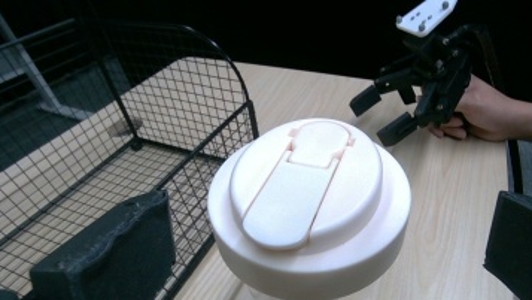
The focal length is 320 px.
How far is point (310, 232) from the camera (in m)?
0.108
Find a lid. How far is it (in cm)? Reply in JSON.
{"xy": [310, 190], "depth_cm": 12.0}
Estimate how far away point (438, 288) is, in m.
0.275
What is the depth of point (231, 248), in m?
0.116
